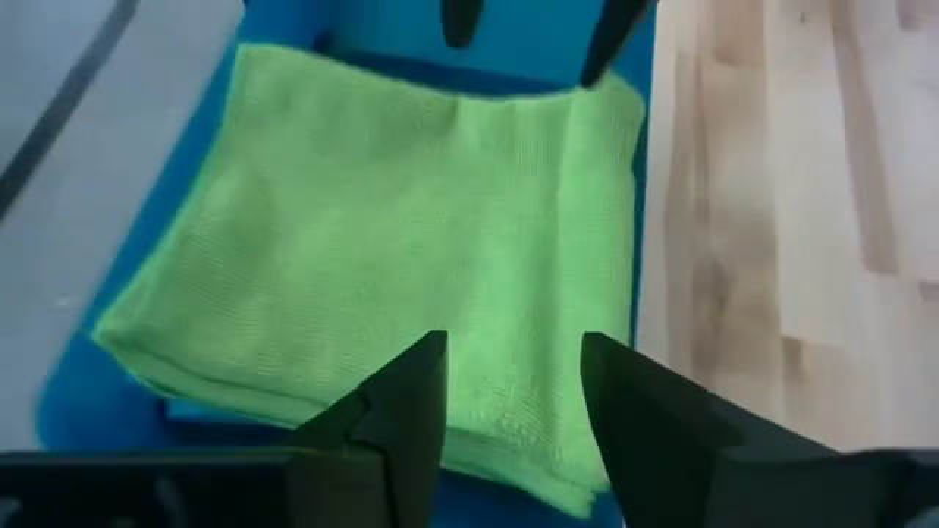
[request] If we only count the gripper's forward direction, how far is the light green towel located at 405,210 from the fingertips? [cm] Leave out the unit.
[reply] 9.7
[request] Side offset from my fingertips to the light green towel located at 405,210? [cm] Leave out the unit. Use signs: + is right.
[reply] -3.9
